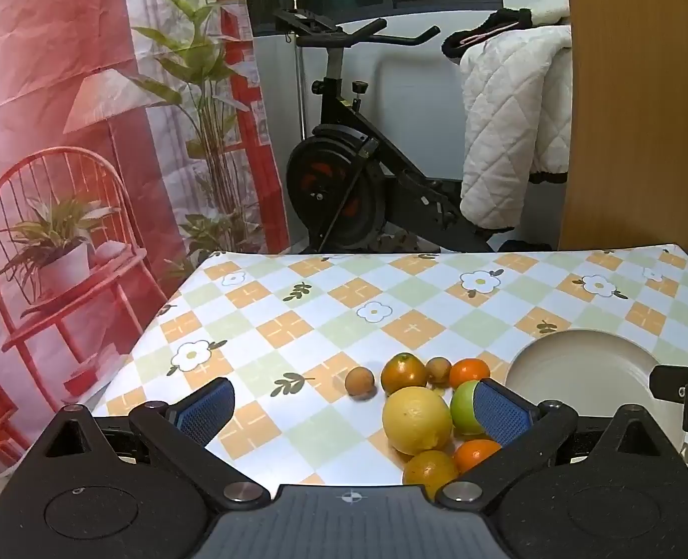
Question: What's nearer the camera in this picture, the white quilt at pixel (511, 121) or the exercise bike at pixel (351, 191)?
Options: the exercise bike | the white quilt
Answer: the white quilt

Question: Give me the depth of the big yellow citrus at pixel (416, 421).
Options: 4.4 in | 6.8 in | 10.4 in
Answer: 10.4 in

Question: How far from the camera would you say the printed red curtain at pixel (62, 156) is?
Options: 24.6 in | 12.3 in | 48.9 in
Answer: 24.6 in

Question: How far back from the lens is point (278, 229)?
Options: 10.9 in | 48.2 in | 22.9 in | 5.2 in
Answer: 48.2 in

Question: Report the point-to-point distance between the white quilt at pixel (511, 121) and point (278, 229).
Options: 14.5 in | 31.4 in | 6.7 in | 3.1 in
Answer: 31.4 in

